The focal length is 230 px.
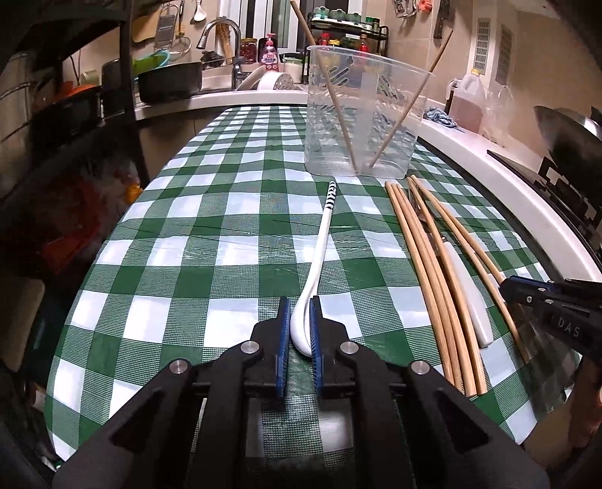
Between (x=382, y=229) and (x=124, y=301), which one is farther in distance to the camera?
(x=382, y=229)

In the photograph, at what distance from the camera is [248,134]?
1.263 ft

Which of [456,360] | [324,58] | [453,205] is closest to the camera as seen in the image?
[456,360]

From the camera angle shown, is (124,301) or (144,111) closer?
(124,301)

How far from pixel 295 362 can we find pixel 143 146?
85.3 cm

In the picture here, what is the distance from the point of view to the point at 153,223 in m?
0.183

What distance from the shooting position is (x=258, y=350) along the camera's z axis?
0.248 feet

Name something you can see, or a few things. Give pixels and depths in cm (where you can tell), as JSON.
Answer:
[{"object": "wooden chopsticks", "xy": [425, 263], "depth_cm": 16.5}, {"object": "clear plastic container", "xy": [365, 124]}, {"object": "white long-handled spoon", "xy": [320, 263], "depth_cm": 15.9}, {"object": "green-checked tablecloth", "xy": [226, 241], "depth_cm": 17.2}]

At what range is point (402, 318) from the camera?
13.1cm

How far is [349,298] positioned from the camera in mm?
141

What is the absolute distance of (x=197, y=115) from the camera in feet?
1.943

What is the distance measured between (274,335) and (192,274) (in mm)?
89

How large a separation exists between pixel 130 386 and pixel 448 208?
0.339 m

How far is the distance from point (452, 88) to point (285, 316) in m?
0.954

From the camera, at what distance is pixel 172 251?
0.160 meters

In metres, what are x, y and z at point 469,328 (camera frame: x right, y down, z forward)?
(0.112, 0.056, 0.117)

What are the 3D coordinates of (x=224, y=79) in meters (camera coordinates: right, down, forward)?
(-0.396, -0.849, 0.921)

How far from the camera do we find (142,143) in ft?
2.007
